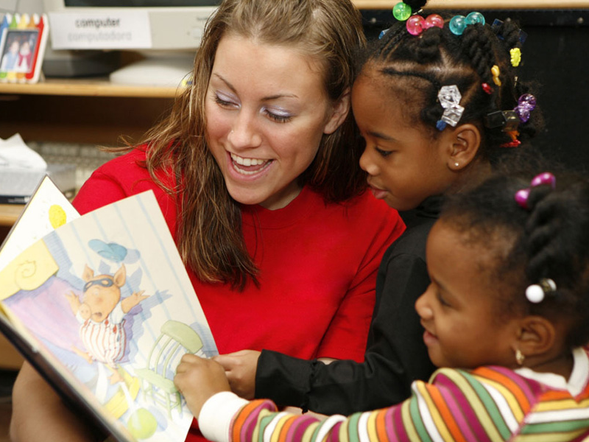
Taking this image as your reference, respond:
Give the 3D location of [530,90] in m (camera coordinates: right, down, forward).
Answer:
(0.39, -0.22, 1.16)

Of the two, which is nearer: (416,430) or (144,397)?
(416,430)

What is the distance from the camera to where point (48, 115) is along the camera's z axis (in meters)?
2.21

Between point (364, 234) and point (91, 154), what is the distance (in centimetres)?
107

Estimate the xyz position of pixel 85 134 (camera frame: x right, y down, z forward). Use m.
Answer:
(-0.66, -0.27, 2.20)

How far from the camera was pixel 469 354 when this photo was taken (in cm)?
83

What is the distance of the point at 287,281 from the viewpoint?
3.86 ft

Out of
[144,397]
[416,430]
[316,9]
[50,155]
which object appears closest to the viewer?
[416,430]

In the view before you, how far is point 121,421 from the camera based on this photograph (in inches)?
34.2

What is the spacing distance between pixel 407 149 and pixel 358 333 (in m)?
0.34

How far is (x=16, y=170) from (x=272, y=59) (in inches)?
38.3

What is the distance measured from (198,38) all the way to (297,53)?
79cm

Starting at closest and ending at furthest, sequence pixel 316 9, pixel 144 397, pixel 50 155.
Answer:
pixel 144 397, pixel 316 9, pixel 50 155

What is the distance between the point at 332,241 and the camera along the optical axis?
47.9 inches

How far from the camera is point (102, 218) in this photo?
0.91m

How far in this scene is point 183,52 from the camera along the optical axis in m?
1.91

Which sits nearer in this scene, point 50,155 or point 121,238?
point 121,238

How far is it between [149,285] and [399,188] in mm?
403

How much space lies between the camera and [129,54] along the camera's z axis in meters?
2.16

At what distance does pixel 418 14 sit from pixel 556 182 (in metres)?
0.44

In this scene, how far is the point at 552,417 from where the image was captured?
2.47 feet

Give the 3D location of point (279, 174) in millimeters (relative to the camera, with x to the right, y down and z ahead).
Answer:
(-25, -77, 1145)
